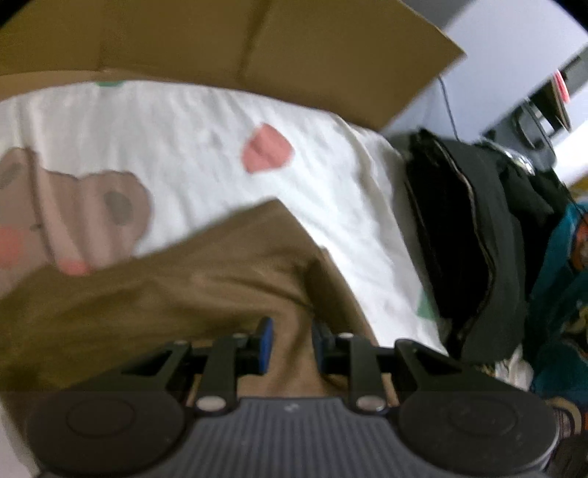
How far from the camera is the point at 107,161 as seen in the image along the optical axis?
0.194 metres

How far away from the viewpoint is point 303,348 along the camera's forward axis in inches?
7.16

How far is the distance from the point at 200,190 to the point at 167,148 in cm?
6.1

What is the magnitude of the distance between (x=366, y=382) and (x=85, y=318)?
165mm

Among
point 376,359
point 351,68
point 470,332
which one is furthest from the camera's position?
point 351,68

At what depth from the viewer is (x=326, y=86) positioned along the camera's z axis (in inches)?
12.22

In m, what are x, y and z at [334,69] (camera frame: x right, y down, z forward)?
(0.053, -0.245, 0.284)

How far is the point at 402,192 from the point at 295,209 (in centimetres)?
16.7

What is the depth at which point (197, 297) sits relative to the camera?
0.164 metres

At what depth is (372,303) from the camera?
25.2 centimetres

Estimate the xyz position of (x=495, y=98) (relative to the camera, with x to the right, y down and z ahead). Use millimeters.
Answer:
(346, -276, 303)

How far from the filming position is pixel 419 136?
31.0cm

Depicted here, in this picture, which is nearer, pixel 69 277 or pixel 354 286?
pixel 69 277

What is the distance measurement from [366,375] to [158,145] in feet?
0.849

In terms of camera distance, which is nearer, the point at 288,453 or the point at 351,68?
the point at 288,453

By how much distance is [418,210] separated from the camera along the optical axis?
1.061ft

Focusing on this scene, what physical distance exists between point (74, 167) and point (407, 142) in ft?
1.478

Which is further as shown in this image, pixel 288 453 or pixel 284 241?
pixel 284 241

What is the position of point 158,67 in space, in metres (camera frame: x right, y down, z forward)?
(-0.182, -0.262, 0.266)

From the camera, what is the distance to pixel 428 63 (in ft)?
0.817

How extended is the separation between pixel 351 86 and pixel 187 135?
22.5 centimetres

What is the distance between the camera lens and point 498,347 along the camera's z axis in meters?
0.260

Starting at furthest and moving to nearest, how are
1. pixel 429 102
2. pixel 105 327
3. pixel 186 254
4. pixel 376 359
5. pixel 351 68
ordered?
pixel 429 102
pixel 351 68
pixel 186 254
pixel 105 327
pixel 376 359
